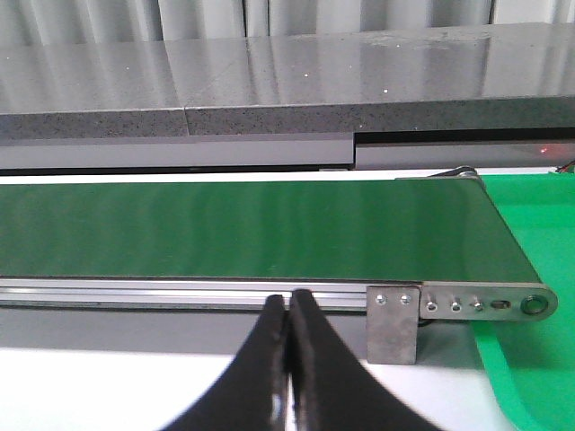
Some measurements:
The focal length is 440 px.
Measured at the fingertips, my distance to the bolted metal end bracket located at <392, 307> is 19.1 centimeters.
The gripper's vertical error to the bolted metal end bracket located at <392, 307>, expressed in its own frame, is 9.5 centimeters down.
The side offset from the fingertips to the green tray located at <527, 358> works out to 16.4 centimeters right.
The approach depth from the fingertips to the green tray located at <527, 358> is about 15.5 centimeters.
